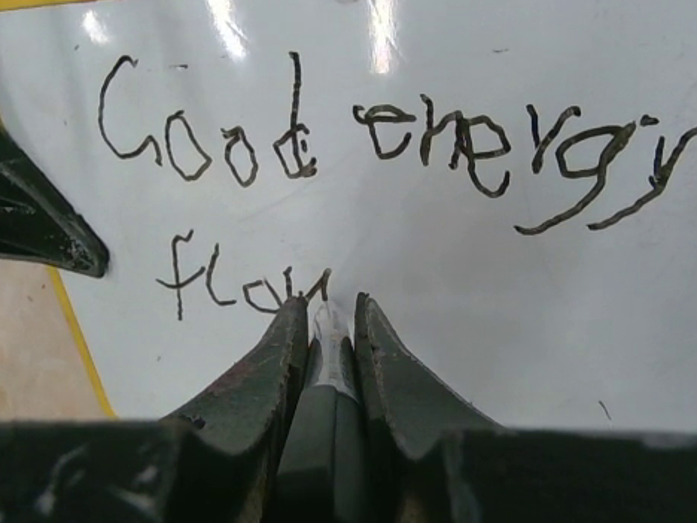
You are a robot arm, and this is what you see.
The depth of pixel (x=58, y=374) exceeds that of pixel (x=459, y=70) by 19 centimeters.
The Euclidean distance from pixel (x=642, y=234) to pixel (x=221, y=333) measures 16 centimeters.
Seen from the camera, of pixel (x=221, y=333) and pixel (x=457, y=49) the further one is pixel (x=221, y=333).
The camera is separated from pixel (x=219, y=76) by 19 centimeters.
